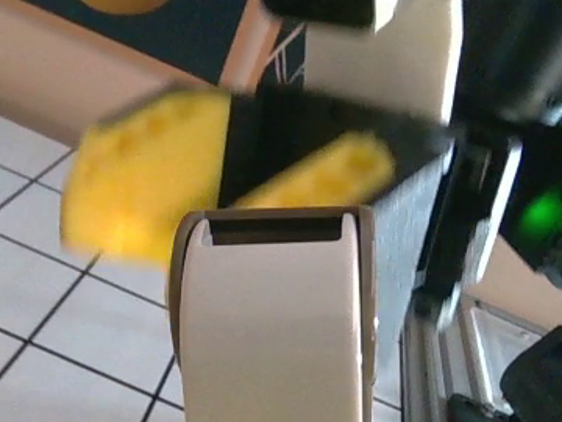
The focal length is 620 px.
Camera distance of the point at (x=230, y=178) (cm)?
Estimated at 19.3 centimeters.
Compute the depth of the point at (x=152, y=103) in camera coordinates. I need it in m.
Looks like 0.183 meters.
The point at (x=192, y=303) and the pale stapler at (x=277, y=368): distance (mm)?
Roughly 13 millimeters in a straight line.
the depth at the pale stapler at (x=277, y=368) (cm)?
The pale stapler at (x=277, y=368) sits about 7.3 centimeters away.
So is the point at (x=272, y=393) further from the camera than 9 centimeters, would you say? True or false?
False
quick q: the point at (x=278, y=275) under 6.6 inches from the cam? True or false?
True
